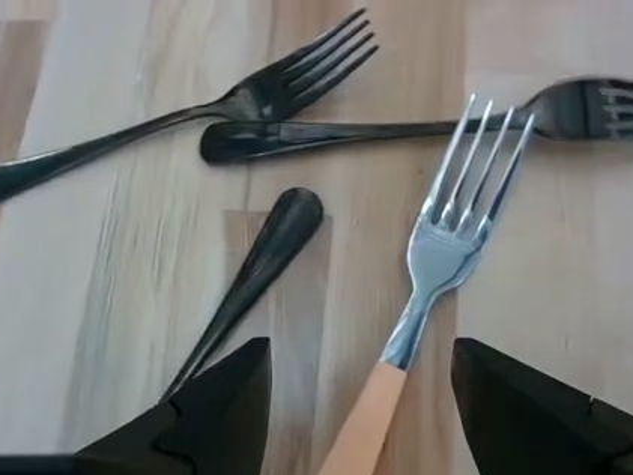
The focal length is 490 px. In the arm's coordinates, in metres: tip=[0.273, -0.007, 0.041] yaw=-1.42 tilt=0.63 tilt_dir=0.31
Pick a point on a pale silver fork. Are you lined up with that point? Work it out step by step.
Pale silver fork: pixel (451, 233)
Going straight down, the gripper lands at: (367, 374)
Error right in the image ≈ 0.029 m
Error up in the image ≈ 0.045 m
Image right, in the arm's axes = (cos(yaw), sin(yaw)) = (cos(-1.42), sin(-1.42)) = (0.150, -0.989)
Image up, in the arm's axes = (-sin(yaw), cos(yaw)) = (0.989, 0.150)
Move = error right × image right + error up × image up = 0.029 × (0.150, -0.989) + 0.045 × (0.989, 0.150) = (0.049, -0.022) m
Goal = tip + move = (0.273, -0.007) + (0.049, -0.022) = (0.322, -0.029) m
Length of the move = √(0.049² + (-0.022)²) = 0.054 m
Lined up (within 0.02 m)? 0.054 ≥ 0.02, so no
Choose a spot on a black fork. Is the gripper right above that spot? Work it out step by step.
Black fork: pixel (290, 83)
Going straight down, the gripper lands at: (367, 374)
Error right in the image ≈ -0.025 m
Error up in the image ≈ 0.105 m
Image right, in the arm's axes = (cos(yaw), sin(yaw)) = (cos(-1.42), sin(-1.42)) = (0.150, -0.989)
Image up, in the arm's axes = (-sin(yaw), cos(yaw)) = (0.989, 0.150)
Move = error right × image right + error up × image up = -0.025 × (0.150, -0.989) + 0.105 × (0.989, 0.150) = (0.100, 0.040) m
Goal = tip + move = (0.273, -0.007) + (0.100, 0.040) = (0.373, 0.033) m
Length of the move = √(0.100² + 0.040²) = 0.108 m
Lined up (within 0.02 m)? 0.108 ≥ 0.02, so no
